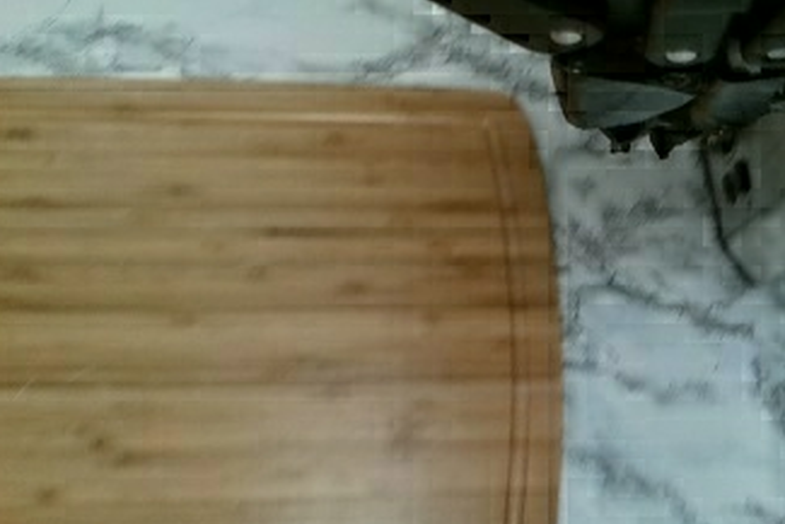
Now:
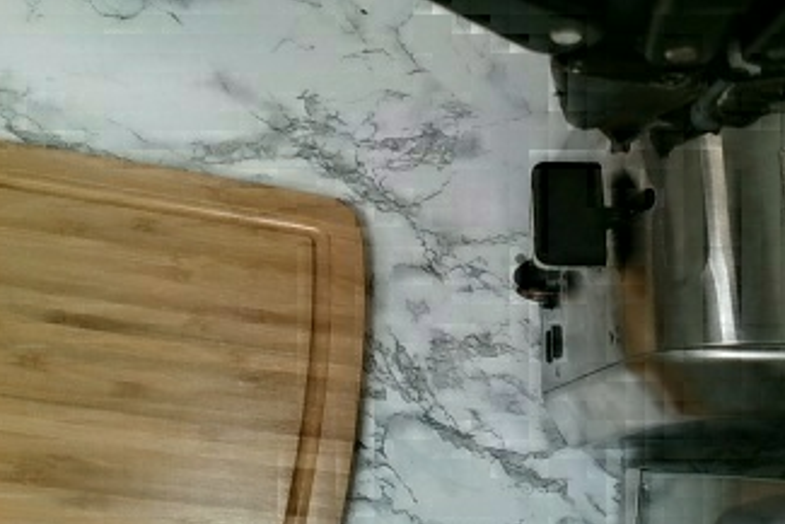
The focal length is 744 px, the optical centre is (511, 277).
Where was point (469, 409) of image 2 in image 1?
[650, 270]
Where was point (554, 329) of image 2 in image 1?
[736, 167]
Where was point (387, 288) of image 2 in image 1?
[554, 171]
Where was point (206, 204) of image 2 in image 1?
[382, 113]
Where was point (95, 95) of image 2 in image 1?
[253, 33]
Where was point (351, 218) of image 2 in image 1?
[513, 109]
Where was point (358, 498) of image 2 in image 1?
[567, 364]
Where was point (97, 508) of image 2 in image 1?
[347, 394]
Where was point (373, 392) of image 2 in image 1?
[560, 268]
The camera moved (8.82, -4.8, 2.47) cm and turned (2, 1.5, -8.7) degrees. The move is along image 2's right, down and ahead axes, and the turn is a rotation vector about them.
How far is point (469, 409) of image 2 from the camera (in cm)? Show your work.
Match in image 1: (650, 270)
Lens distortion: small
With the camera's turn undone = (650, 270) rotated by (-2, -1.5, 8.7) degrees = (628, 315)
Disparity in x = 628 − 469 = 159 px
Pixels from centre = 628 − 511 = 117 px
Depth = (focal length × move right − pixels from centre × move ahead) / disparity = (744 × 8.82 − 117 × 2.47) / 159 = (6562.08 − 288.99) / 159 = 6273.09 / 159 = 39.5 cm
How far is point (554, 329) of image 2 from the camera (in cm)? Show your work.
Match in image 1: (736, 167)
Lens distortion: small
With the camera's turn undone = (736, 167) rotated by (-2, -1.5, 8.7) degrees = (726, 227)
Disparity in x = 726 − 554 = 172 px
Pixels from centre = 726 − 511 = 215 px
Depth = (focal length × move right − pixels from centre × move ahead) / disparity = (744 × 8.82 − 215 × 2.47) / 172 = (6562.08 − 531.05) / 172 = 6031.03 / 172 = 35.1 cm
